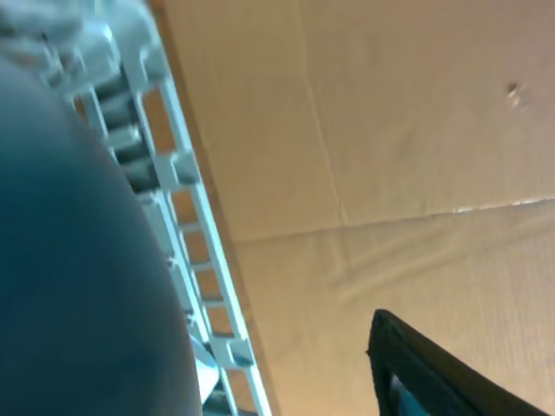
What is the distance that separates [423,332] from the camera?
49.6 centimetres

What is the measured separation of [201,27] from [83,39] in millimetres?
214

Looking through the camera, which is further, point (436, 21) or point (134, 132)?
point (436, 21)

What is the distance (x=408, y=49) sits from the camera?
405 mm

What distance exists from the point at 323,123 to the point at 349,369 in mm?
352

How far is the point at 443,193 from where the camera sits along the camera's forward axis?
43.6cm

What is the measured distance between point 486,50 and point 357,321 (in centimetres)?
35.3

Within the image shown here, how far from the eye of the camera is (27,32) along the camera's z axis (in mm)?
266

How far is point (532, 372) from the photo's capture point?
46.1cm

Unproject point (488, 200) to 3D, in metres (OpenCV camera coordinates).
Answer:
(0.222, -0.008, 0.421)

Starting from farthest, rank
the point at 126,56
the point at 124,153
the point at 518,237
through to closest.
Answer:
the point at 518,237 → the point at 124,153 → the point at 126,56

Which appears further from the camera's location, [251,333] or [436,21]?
[251,333]

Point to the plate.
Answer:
(0,208)

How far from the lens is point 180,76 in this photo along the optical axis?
0.513 meters

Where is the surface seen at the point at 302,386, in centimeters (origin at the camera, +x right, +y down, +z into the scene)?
(3.8, 28.1, 59.6)

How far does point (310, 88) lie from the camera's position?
45.5 centimetres

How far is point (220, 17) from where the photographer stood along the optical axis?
47.2 cm

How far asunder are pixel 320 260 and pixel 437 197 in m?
0.168
